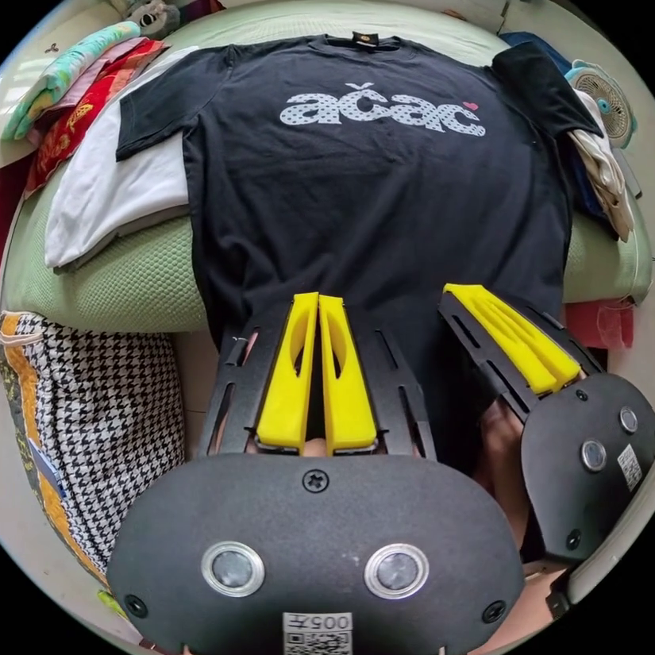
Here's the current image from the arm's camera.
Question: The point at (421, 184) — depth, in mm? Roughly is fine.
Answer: 201

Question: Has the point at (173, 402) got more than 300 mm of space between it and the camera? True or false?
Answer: True.

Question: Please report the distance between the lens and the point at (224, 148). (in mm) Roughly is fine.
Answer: 196

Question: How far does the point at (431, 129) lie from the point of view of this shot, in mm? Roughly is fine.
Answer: 202

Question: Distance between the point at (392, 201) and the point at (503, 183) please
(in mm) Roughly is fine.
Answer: 179

